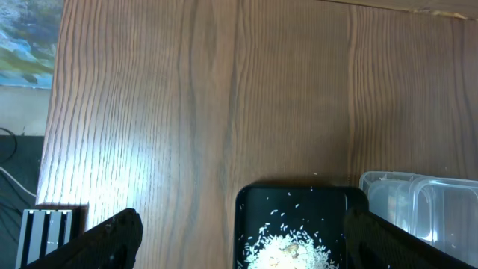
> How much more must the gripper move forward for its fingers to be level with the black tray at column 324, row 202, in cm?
21.7 cm
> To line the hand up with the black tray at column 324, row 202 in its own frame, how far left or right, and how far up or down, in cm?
12.9 cm right, 18.4 cm down
